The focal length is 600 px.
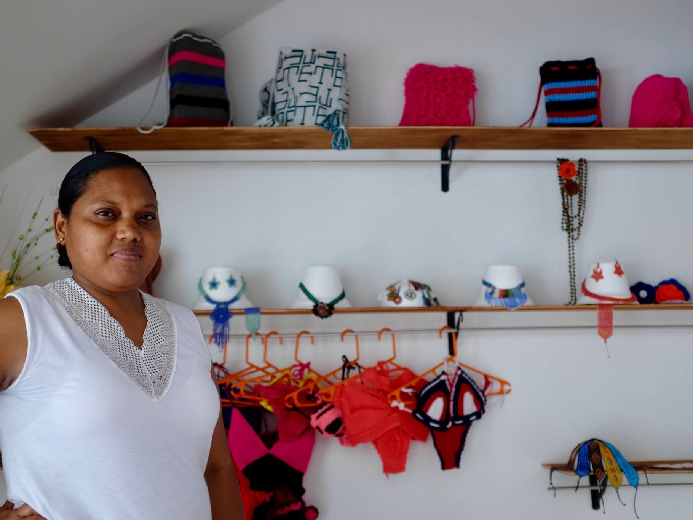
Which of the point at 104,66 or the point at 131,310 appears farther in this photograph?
the point at 104,66

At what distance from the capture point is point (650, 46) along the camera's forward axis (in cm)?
281

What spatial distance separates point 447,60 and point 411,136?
1.68 ft

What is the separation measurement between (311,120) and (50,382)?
171cm

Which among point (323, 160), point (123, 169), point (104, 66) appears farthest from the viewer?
point (323, 160)

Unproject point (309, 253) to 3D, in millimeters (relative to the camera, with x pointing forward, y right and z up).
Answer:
(2604, -160, 26)

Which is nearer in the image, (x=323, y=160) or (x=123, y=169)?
(x=123, y=169)

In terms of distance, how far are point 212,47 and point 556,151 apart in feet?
5.16

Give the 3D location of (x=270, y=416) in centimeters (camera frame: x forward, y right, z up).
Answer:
(248, -32, -65)

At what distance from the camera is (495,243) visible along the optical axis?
2.68 meters

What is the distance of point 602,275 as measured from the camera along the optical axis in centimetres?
247

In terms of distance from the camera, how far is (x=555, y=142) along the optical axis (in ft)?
8.46

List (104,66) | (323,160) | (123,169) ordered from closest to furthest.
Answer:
1. (123,169)
2. (104,66)
3. (323,160)

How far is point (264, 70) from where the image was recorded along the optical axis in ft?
8.70

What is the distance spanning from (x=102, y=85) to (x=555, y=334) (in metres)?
2.15

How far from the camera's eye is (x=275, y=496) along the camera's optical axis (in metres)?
2.34

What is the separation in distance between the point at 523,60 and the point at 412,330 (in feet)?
4.35

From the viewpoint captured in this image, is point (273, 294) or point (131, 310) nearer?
point (131, 310)

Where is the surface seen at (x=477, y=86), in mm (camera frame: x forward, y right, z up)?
(2723, 590, 782)

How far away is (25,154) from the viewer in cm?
248

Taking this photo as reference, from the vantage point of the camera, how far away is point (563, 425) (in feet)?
8.56

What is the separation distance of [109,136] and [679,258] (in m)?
2.50

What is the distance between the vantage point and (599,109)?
258cm
